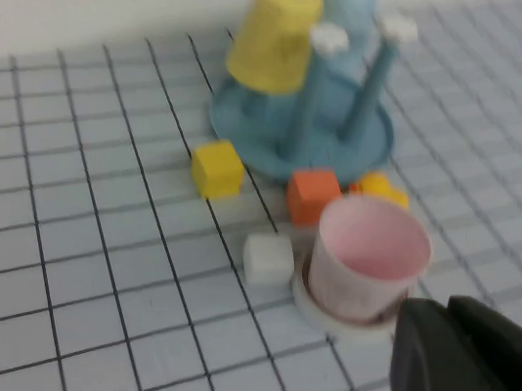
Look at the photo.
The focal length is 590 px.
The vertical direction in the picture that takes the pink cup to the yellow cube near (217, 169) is up.
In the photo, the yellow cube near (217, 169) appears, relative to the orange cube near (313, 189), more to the left.
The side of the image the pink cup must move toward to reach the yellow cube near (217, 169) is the left.
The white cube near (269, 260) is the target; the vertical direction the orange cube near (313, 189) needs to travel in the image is down.
